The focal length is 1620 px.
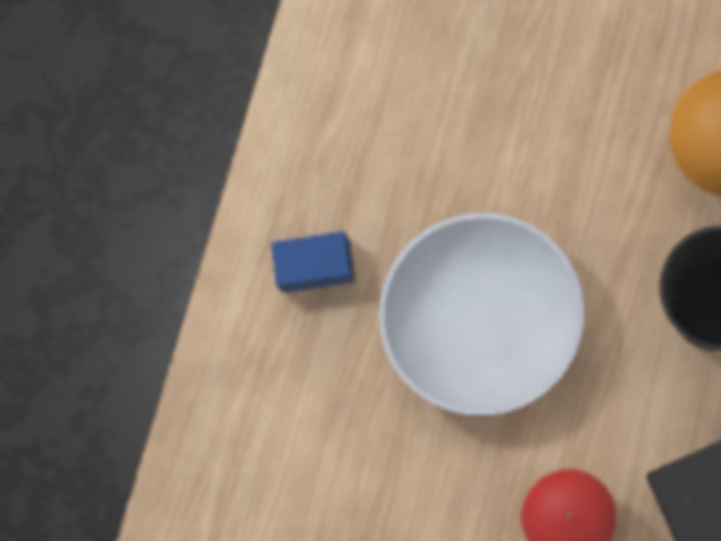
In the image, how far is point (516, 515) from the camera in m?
1.040

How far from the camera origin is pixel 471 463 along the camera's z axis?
1050 mm

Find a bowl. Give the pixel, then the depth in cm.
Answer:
[481, 315], 106.4 cm

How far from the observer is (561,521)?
980 mm

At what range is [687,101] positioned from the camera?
101.4 cm

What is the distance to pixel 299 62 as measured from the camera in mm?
1120

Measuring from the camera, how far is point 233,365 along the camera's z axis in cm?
108.4

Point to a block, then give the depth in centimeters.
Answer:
(312, 262), 106.2 centimeters
